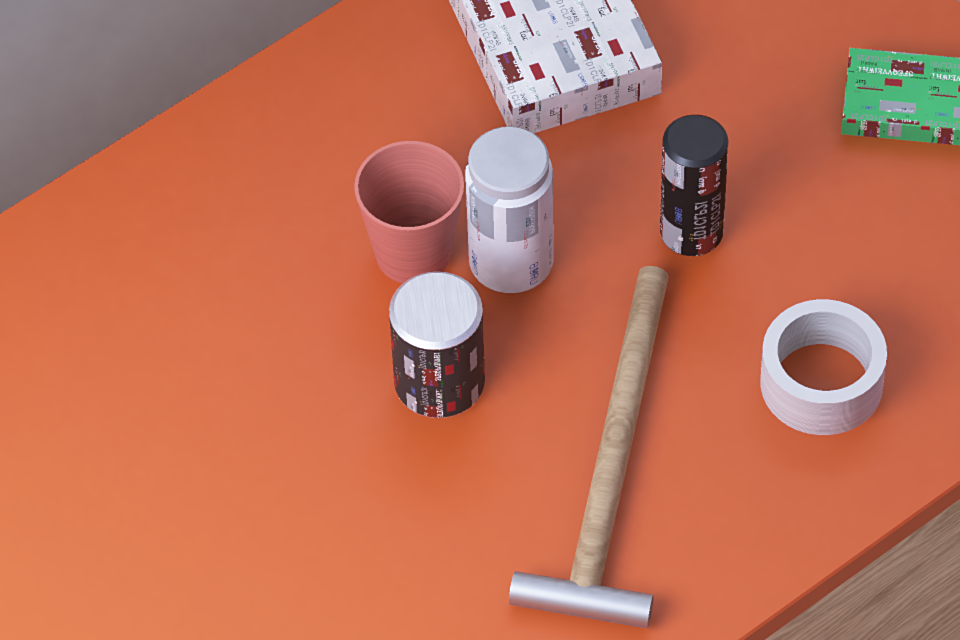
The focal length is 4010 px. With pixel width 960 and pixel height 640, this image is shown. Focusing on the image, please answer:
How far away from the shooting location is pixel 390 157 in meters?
3.283

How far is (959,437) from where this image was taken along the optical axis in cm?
322.5

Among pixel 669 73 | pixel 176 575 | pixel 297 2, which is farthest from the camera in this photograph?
pixel 297 2

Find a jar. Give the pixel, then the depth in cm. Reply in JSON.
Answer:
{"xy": [510, 210], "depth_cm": 320.4}

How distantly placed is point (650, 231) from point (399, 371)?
270 mm

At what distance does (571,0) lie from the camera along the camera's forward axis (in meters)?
3.420

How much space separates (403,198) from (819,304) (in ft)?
1.177

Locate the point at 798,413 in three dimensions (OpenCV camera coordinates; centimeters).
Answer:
(25.5, 7.5, 321.0)

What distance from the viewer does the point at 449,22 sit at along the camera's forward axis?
346.7 cm

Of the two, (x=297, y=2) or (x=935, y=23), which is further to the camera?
(x=297, y=2)

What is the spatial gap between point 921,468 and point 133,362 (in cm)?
64.6

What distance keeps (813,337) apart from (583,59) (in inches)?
12.62

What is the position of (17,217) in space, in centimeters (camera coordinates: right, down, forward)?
(-38.8, -8.6, 336.3)

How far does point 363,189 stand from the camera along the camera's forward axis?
10.737 ft

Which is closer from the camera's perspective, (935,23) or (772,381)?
(772,381)

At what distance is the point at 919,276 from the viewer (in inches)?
130.37

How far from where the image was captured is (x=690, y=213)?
3271 mm

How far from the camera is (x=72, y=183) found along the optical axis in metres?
3.381

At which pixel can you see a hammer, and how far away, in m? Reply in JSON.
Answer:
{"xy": [607, 484], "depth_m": 3.177}
